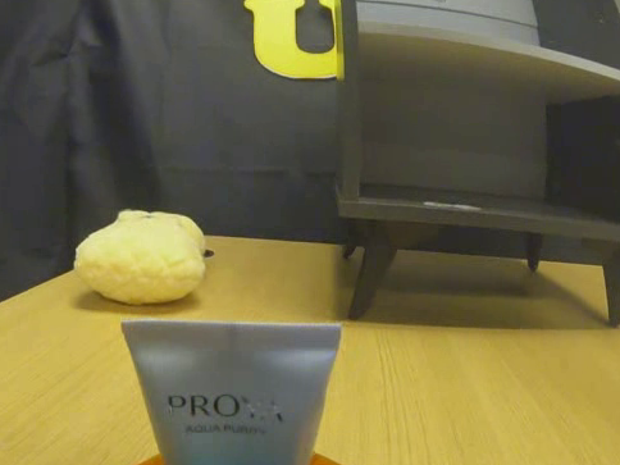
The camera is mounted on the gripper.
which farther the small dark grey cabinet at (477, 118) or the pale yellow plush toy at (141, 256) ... the small dark grey cabinet
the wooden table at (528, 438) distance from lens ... 0.198 m
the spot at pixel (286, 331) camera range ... 0.090 m
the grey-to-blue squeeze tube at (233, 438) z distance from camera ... 0.089 m
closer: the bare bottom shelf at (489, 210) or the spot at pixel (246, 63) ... the bare bottom shelf at (489, 210)
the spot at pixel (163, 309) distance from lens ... 0.389 m
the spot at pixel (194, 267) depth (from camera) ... 0.399 m
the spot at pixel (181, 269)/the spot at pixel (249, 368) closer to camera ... the spot at pixel (249, 368)
